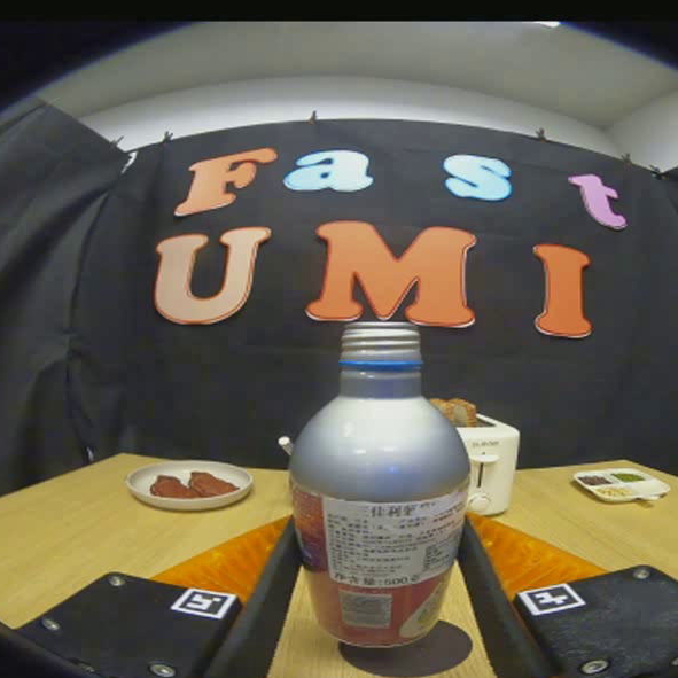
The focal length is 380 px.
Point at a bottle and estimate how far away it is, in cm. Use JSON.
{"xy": [378, 499], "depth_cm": 10.5}
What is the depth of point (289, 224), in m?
0.824
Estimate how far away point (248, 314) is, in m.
0.853
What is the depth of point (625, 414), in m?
0.792
